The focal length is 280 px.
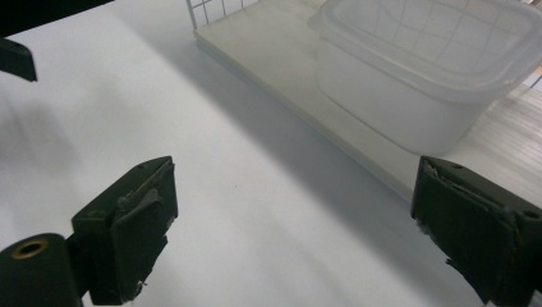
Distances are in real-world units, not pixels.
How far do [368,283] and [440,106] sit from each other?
0.11 meters

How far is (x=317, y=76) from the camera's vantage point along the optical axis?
22.8cm

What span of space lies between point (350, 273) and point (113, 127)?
0.731 ft

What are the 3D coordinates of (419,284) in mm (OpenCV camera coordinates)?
(86, 76, 159)

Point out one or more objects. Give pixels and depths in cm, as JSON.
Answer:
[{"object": "lid", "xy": [409, 82], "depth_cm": 16.2}]

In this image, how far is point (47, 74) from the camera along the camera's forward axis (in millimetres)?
289

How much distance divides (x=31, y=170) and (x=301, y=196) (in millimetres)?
214

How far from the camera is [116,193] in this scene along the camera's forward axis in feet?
0.23

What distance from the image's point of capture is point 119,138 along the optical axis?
23.5 cm

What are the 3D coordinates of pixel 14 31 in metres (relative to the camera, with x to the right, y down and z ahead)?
(-0.362, -0.172, 0.391)

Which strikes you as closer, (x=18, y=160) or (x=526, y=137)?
(x=526, y=137)

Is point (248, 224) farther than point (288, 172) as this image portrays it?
No

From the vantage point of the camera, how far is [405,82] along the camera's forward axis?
164 millimetres

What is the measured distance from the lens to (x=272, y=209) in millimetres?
191

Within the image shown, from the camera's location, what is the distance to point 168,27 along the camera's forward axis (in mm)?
333

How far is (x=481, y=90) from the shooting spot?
0.489ft

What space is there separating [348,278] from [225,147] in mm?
128
